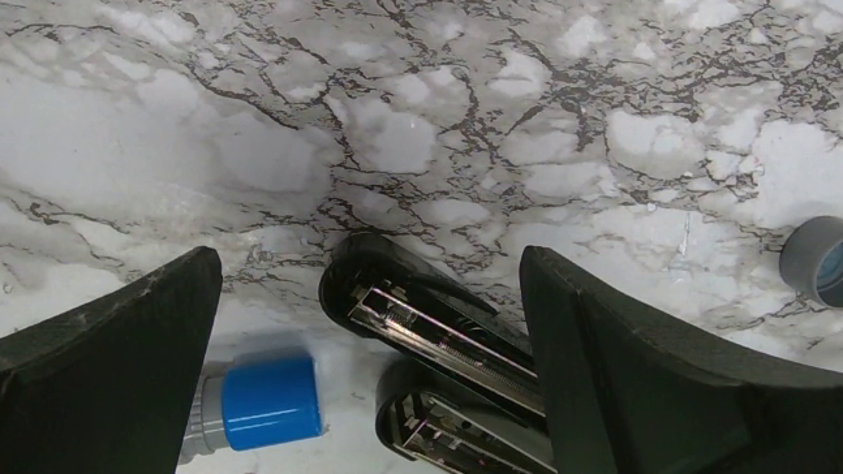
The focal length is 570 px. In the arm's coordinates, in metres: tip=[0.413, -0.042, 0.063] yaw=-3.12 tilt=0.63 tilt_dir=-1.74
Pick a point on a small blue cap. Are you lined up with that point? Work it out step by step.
Small blue cap: at (270, 390)
Going straight down, the gripper lands at: (359, 208)
Error right in the image ≈ -0.032 m
Error up in the image ≈ -0.057 m
Image right, in the arm's axes = (cos(yaw), sin(yaw)) = (cos(-3.12), sin(-3.12)) = (-1.000, -0.022)
Image up, in the arm's axes = (-sin(yaw), cos(yaw)) = (0.022, -1.000)
Move = error right × image right + error up × image up = -0.032 × (-1.000, -0.022) + (-0.057) × (0.022, -1.000) = (0.031, 0.058) m
Goal = tip + move = (0.413, -0.042) + (0.031, 0.058) = (0.444, 0.016) m
Length of the move = √(0.031² + 0.058²) = 0.066 m
Lined up (within 0.02 m)? 0.066 ≥ 0.02, so no
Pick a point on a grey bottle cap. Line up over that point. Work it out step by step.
Grey bottle cap: at (834, 259)
Going straight down, the gripper lands at: (359, 208)
Error right in the image ≈ 0.187 m
Error up in the image ≈ -0.028 m
Image right, in the arm's axes = (cos(yaw), sin(yaw)) = (cos(-3.12), sin(-3.12)) = (-1.000, -0.022)
Image up, in the arm's axes = (-sin(yaw), cos(yaw)) = (0.022, -1.000)
Move = error right × image right + error up × image up = 0.187 × (-1.000, -0.022) + (-0.028) × (0.022, -1.000) = (-0.188, 0.024) m
Goal = tip + move = (0.413, -0.042) + (-0.188, 0.024) = (0.225, -0.018) m
Length of the move = √((-0.188)² + 0.024²) = 0.190 m
Lined up to begin with (within 0.02 m)? 0.190 ≥ 0.02, so no
